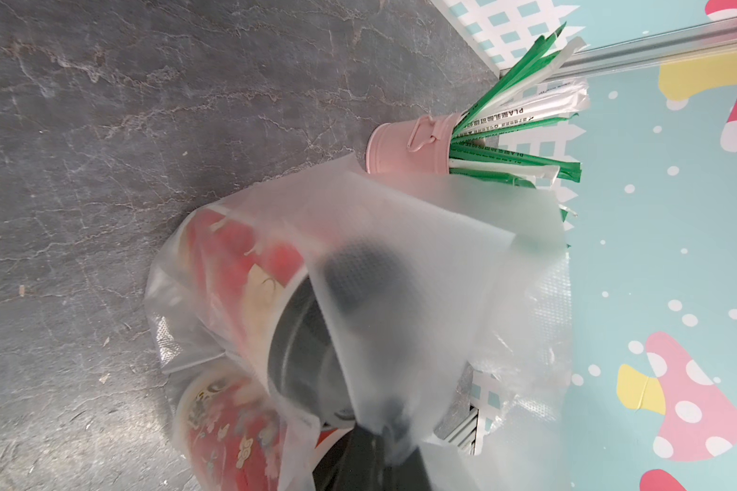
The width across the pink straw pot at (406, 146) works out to 6 centimeters.
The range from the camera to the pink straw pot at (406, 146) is 35 centimeters.
